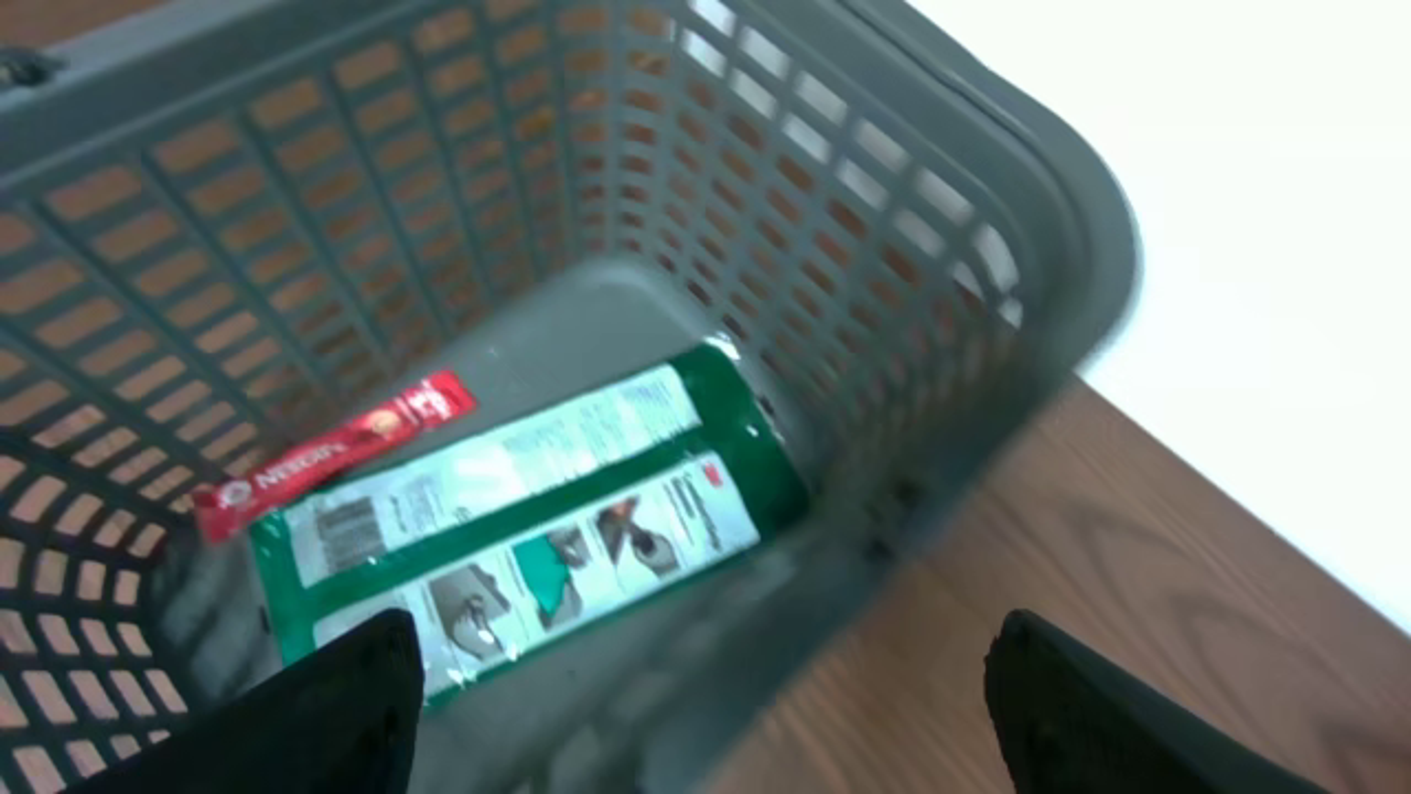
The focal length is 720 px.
will need to grip the barcode at pixel (349, 532), how wide is it
Use cm. A rough figure will do. Digits only. -> 3
